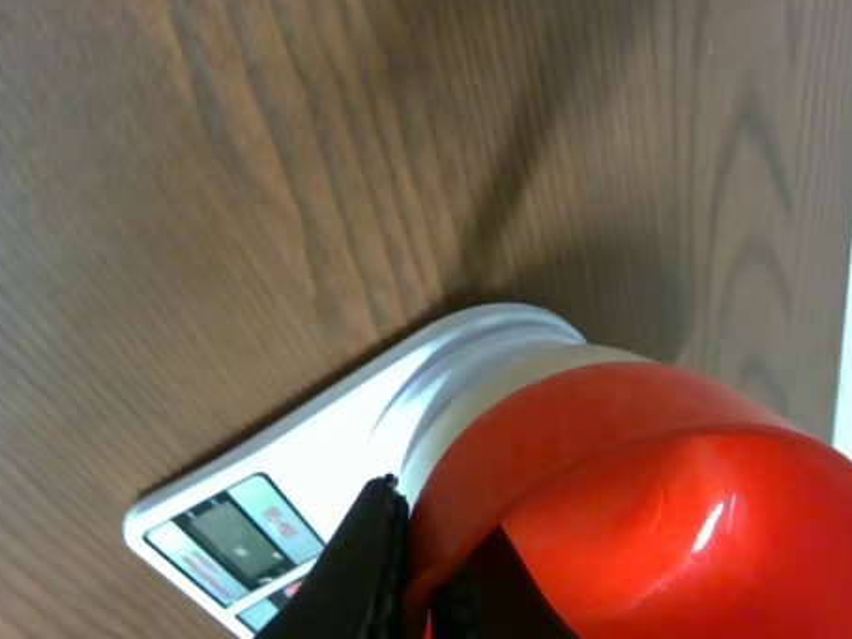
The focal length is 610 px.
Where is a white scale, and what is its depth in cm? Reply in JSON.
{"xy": [231, 529], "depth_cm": 25.9}
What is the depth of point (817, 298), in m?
0.447
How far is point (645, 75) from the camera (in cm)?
28.4
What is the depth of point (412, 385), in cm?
25.8
